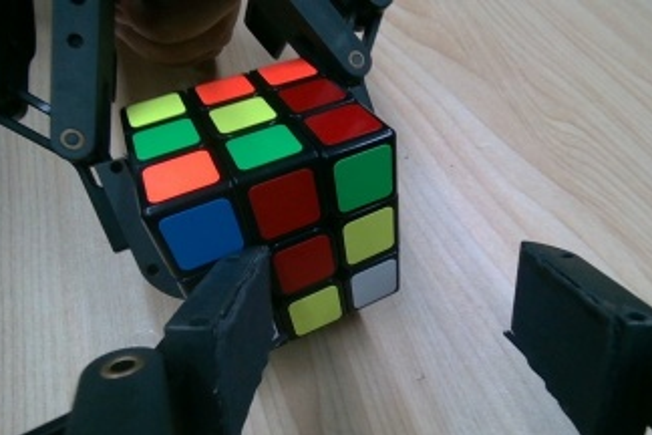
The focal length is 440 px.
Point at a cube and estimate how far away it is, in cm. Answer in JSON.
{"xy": [260, 160], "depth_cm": 8.2}
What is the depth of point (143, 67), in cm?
21.1
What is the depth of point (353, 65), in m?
0.127
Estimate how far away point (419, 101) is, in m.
0.212
